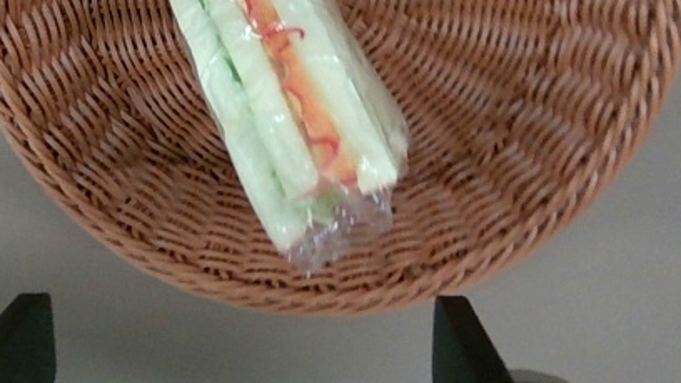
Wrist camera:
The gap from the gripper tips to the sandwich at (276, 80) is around 3 in.
